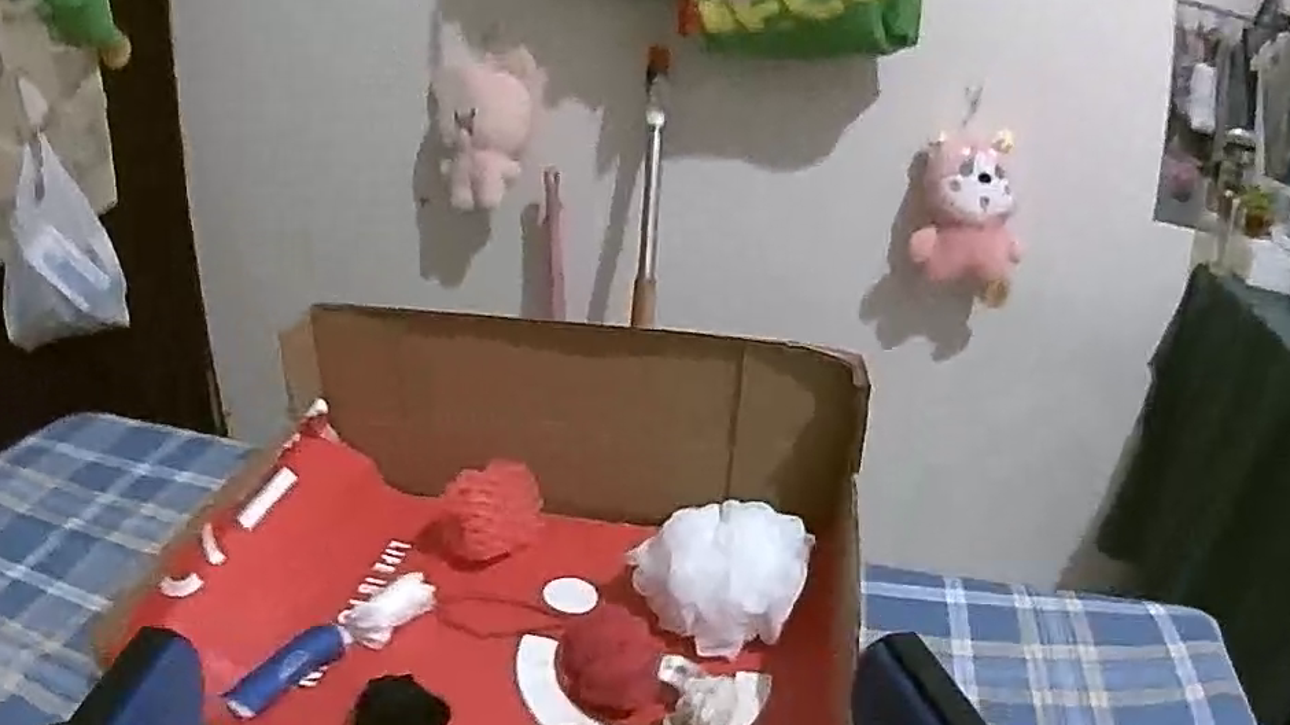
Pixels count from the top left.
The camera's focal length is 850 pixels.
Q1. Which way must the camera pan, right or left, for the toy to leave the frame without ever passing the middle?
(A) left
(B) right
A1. (A) left

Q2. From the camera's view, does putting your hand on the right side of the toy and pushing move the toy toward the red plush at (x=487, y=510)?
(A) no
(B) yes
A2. (B) yes

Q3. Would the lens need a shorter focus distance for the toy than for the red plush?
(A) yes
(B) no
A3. (B) no

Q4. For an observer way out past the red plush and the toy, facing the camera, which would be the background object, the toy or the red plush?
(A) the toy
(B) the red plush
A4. (B) the red plush

